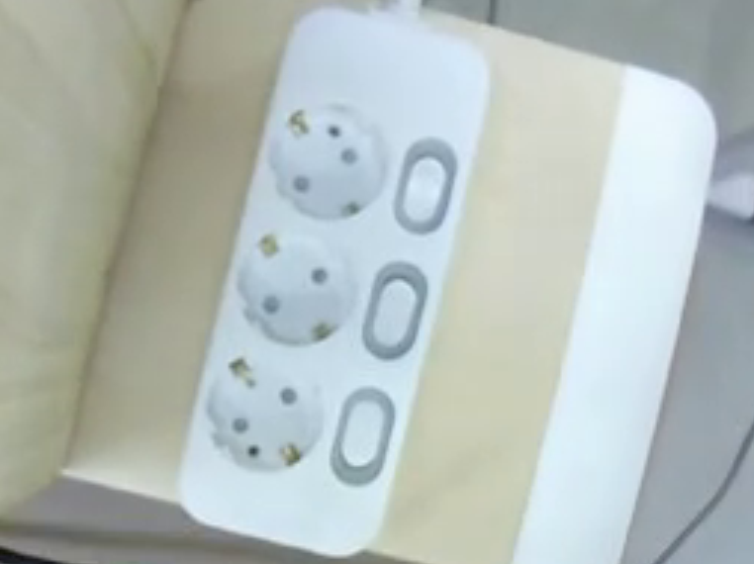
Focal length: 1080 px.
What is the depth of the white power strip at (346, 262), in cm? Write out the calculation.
Real span ≈ 6.9 cm
Endpoints: (237, 234), (444, 287)
Span in the image = √((444 − 237)² + (287 − 234)²) = 214 px
Distance from the camera = focal length × real span ÷ span in the image = 1080 × 6.9 ÷ 214 = 34.8 cm
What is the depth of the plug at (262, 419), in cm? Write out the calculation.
Real span ≈ 3.8 cm
Endpoints: (208, 399), (320, 440)
Span in the image = √((320 − 208)² + (440 − 399)²) = 119 px
Distance from the camera = focal length × real span ÷ span in the image = 1080 × 3.8 ÷ 119 = 34.5 cm
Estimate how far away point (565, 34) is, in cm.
134.2
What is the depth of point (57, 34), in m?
0.224
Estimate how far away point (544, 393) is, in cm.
38.4
